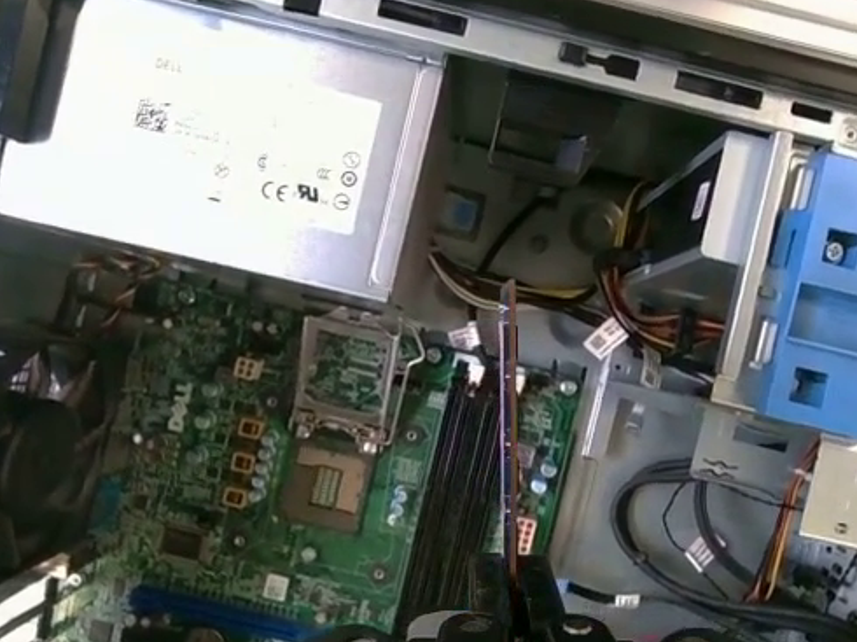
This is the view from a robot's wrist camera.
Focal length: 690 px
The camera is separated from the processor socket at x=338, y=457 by 36 centimeters.
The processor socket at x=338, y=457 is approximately 4 centimeters in width.
